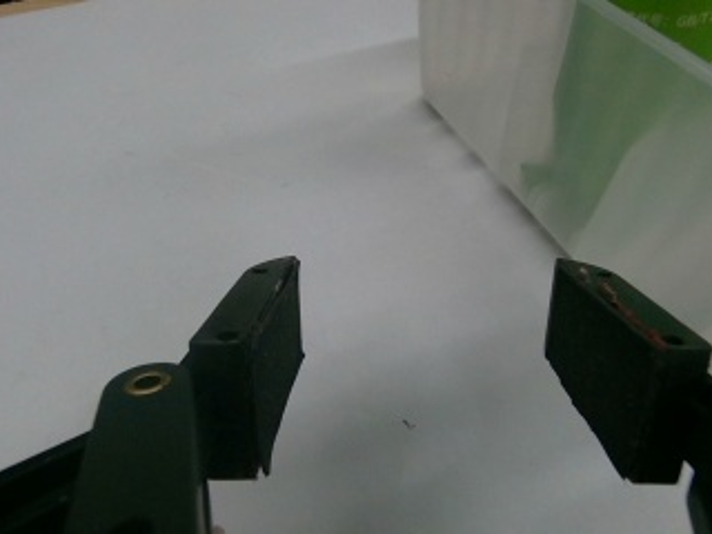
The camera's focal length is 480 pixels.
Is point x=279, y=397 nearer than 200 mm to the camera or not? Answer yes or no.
yes
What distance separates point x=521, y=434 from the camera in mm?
about 142 mm
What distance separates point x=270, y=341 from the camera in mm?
about 80 mm
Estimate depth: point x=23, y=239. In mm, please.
about 194 mm
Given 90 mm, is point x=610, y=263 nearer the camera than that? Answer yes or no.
no
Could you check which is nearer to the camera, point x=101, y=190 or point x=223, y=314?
point x=223, y=314
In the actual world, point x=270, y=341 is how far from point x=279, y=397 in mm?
about 13 mm
